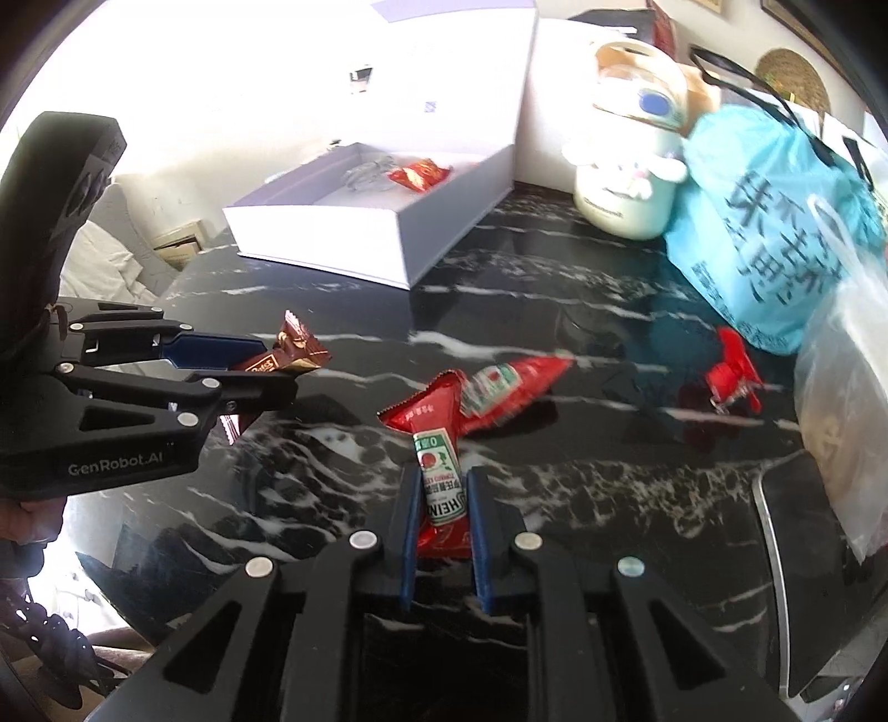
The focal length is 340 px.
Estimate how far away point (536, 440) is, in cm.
15.5
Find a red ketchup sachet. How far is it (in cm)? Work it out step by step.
Position in the image: (498, 392)
Edge pixels: (509, 363), (521, 410)
Size in the image = √((521 - 509)² + (410 - 363)²) = 49 px
Actual size ≈ 2.3 cm
Depth = focal length × actual size / size in the image = 340 × 2.3 / 49 = 16.0 cm
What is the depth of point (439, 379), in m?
0.14
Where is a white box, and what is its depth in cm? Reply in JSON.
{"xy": [464, 104], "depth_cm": 29.9}
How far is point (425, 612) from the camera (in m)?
0.11
